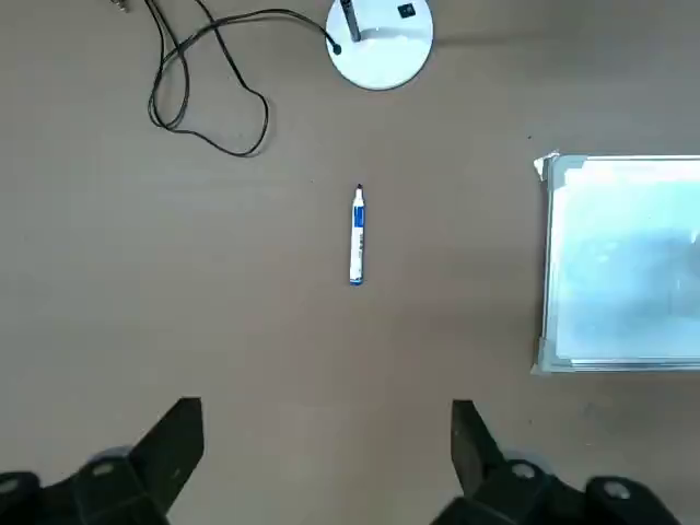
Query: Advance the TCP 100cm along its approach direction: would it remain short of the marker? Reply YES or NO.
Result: NO.
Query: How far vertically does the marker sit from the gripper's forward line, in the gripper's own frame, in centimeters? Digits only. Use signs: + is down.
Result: -8.5
